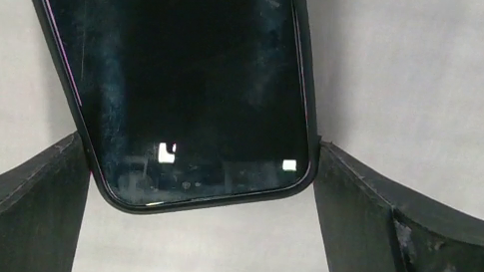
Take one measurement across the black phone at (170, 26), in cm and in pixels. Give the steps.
Physical size: about 7.4 cm
Endpoints: (47, 37), (306, 15)
Size in pixels = sqrt((306 - 47)^2 + (37 - 15)^2) = 260 px
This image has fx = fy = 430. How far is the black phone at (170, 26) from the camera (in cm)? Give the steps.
Depth = focal length * physical size / size in pixels = 430 * 7.4 / 260 = 12.2 cm
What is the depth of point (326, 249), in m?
0.129
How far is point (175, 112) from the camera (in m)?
0.132
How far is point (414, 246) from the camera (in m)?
0.074
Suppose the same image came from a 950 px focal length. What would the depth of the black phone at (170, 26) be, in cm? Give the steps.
Depth = focal length * physical size / size in pixels = 950 * 7.4 / 260 = 27.0 cm
